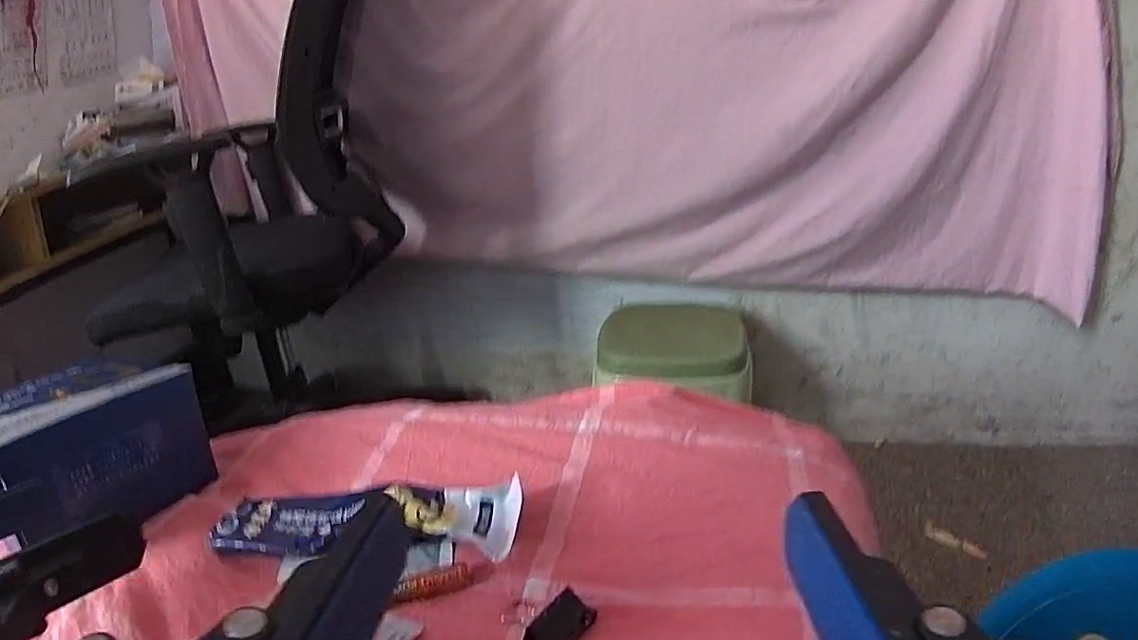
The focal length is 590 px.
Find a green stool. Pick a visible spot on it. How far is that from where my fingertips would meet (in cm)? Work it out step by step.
Where the fingertips would meet: pixel (595, 513), depth: about 12.9 cm
Green stool: pixel (686, 345), depth: about 87.6 cm
Ahead = object depth - fingertip depth = 87.6 - 12.9 = 74.7 cm
Right of the fingertips: about 14.3 cm
Down from the fingertips: about -4.8 cm
Distance = sqrt(ahead^2 + right^2 + down^2) = sqrt(74.7^2 + 14.3^2 + (-4.8)^2) = 76.2 cm
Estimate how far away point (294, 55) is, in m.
0.614
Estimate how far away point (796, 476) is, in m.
0.261
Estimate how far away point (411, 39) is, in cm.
92.5
